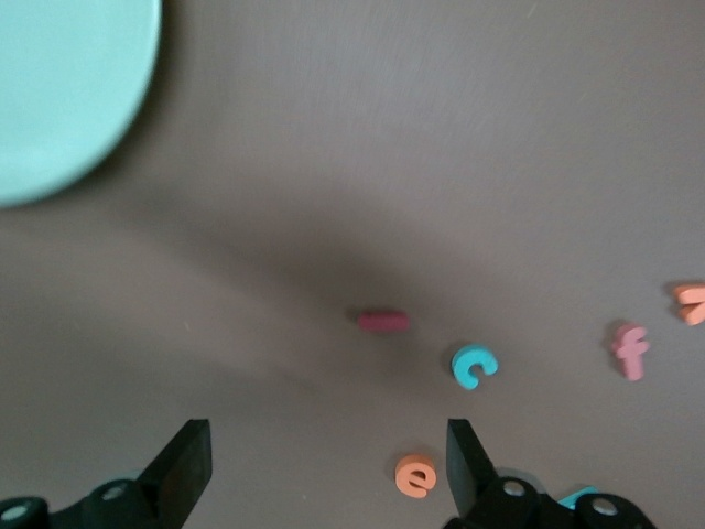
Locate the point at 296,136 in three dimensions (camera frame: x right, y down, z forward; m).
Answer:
(-0.030, -0.068, 0.218)

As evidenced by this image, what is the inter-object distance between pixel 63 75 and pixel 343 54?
13.7cm

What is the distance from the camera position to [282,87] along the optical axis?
0.212 meters

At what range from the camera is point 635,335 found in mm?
239

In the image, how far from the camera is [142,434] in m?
0.265

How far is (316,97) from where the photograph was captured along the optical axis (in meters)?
0.214

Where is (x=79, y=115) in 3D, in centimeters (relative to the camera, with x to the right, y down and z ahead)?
(-13.5, -7.6, 20.7)

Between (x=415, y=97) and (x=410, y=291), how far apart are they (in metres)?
0.102

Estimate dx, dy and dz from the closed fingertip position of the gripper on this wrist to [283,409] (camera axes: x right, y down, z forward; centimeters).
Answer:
(-3.4, 2.3, 9.6)

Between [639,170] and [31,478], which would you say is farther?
[31,478]

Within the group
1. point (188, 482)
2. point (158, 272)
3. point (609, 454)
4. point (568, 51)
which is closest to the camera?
point (188, 482)

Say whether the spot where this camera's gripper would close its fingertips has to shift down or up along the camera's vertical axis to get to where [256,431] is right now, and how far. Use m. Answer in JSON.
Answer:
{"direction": "down", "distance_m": 0.039}

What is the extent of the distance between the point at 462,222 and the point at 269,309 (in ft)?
0.386

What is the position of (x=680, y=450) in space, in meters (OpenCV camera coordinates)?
(0.204, 0.114, 0.266)

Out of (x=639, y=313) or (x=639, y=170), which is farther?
(x=639, y=313)

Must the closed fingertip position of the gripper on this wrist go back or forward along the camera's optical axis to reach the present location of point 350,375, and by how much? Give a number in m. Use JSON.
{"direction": "forward", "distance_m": 0.089}

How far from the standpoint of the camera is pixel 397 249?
23.4 cm

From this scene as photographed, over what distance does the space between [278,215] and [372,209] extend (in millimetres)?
51

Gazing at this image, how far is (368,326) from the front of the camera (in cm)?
23.9

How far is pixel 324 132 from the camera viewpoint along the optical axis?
0.218m

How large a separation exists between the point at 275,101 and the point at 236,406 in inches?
6.96

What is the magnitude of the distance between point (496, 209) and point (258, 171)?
0.419ft

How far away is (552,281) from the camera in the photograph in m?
0.238

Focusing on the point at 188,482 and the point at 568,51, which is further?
the point at 568,51

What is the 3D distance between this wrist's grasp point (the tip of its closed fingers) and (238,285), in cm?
10.8

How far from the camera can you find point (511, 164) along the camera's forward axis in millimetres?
222

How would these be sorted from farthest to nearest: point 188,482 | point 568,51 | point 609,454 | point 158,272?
point 609,454 > point 158,272 > point 568,51 > point 188,482
